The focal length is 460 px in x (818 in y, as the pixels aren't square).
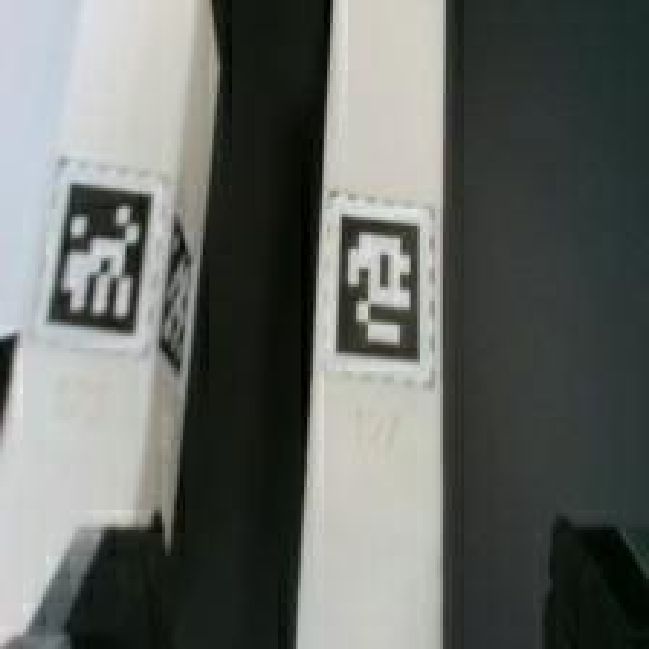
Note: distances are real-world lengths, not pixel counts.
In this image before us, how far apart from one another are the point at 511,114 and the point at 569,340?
0.152 feet

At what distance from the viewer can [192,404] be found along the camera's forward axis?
13.3 cm

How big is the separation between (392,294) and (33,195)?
0.362 ft

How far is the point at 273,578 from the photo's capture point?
126 mm

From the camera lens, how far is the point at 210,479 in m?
0.129

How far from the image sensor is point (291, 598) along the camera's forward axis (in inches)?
4.93

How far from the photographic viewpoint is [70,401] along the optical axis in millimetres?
101

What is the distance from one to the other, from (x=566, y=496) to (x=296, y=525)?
3.11 inches

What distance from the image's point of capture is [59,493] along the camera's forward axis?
98 millimetres

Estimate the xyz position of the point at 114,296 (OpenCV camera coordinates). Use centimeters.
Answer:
(-5.0, -0.3, 10.6)

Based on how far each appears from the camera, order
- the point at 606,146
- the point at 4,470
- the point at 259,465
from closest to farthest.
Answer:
1. the point at 4,470
2. the point at 259,465
3. the point at 606,146

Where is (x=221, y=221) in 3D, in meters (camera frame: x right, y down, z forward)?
(-0.034, -0.017, 0.143)

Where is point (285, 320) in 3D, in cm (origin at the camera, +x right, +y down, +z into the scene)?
(-1.3, 0.0, 13.9)

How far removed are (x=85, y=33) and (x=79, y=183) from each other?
0.024 metres

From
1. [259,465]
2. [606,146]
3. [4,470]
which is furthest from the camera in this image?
[606,146]

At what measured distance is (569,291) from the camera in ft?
0.478

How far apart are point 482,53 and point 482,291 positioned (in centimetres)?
4.9

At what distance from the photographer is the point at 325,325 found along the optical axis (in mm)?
108

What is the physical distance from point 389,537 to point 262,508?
0.043 meters

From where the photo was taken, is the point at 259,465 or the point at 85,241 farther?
the point at 259,465

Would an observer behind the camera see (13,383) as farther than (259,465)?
No

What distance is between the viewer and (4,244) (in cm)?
13.6
